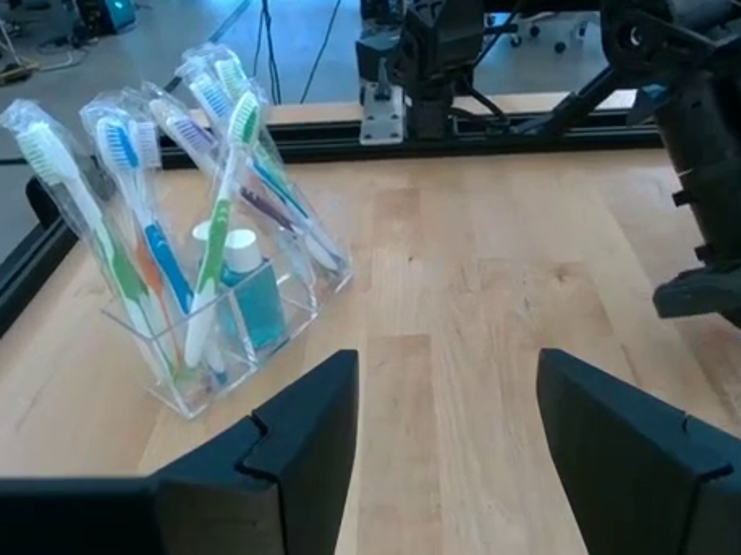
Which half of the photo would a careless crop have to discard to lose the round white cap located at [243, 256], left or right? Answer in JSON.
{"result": "left"}
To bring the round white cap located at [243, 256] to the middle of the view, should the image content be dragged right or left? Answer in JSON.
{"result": "right"}
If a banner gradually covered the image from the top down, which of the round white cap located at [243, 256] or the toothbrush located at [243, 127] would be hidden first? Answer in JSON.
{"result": "the toothbrush"}
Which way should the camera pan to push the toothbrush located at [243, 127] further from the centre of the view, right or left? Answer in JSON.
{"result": "right"}
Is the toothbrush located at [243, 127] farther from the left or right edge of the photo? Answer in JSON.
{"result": "right"}
